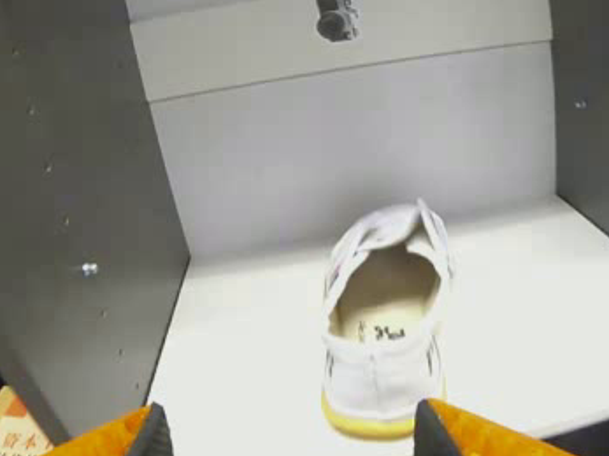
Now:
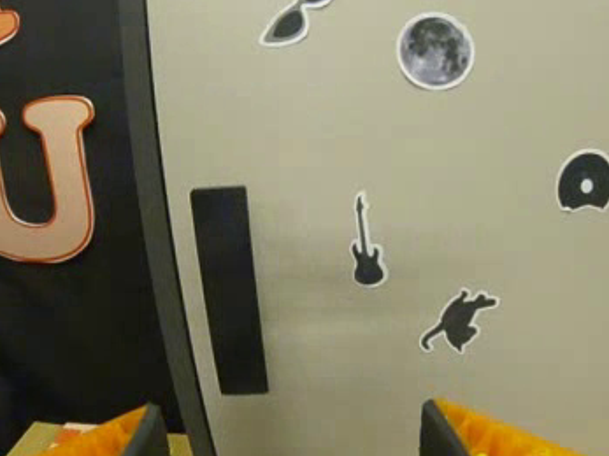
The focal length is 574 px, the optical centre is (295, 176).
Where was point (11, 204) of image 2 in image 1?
out of view
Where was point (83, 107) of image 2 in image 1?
out of view
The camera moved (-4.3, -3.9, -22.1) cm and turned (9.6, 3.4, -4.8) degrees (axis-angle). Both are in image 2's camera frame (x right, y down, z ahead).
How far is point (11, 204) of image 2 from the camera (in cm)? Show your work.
Match in image 1: out of view, so can't triangulate
Estimated depth ≈ 82.9 cm
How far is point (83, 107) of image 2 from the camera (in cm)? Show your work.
Match in image 1: out of view, so can't triangulate
Estimated depth ≈ 79.3 cm
